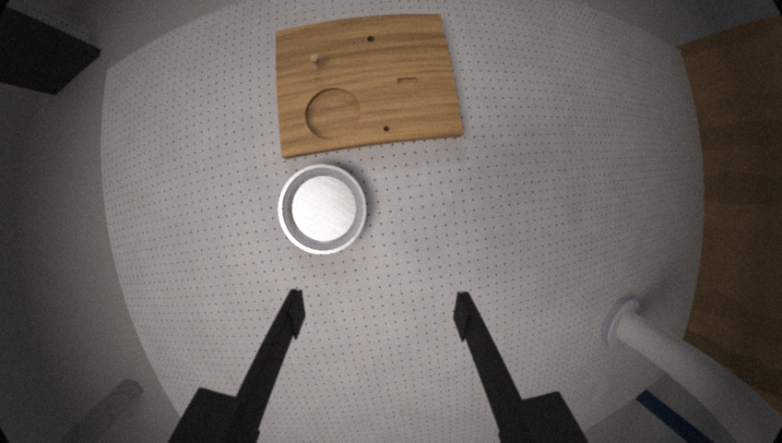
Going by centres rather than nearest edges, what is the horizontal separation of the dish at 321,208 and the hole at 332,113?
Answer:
9.4 centimetres
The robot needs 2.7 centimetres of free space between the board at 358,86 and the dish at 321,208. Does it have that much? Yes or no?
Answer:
no
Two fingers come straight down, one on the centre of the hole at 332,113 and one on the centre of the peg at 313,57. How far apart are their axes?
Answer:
5.5 centimetres
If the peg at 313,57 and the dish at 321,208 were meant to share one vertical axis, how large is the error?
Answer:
14.6 centimetres
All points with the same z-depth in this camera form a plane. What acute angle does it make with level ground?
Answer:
8 degrees
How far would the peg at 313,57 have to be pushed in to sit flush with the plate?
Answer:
2.0 centimetres
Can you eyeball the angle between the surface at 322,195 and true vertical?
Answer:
90 degrees
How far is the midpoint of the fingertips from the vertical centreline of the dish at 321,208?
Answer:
6.1 centimetres
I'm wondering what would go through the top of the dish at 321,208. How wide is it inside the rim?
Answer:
8.0 centimetres
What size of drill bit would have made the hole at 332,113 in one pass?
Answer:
5.4 centimetres
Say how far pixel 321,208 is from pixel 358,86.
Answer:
12.7 centimetres
